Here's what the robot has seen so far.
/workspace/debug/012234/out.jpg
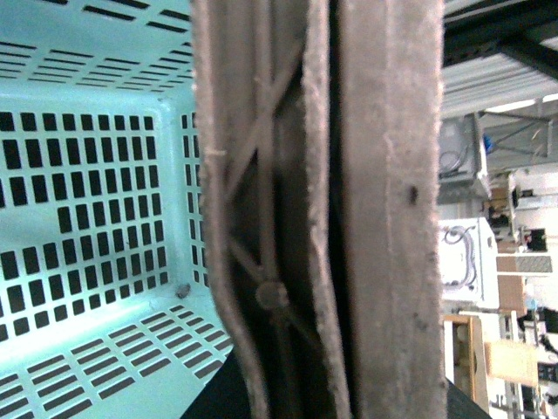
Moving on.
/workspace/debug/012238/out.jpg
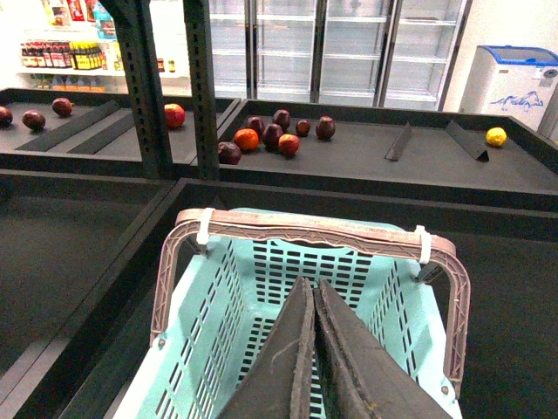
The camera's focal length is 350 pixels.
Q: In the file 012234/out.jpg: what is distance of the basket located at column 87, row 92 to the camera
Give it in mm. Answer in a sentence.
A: It's roughly 269 mm from the lens.
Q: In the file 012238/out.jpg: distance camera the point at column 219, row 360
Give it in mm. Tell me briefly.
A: 483 mm from the camera.
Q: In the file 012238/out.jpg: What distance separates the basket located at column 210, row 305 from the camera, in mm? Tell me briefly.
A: Roughly 452 mm from the viewpoint.
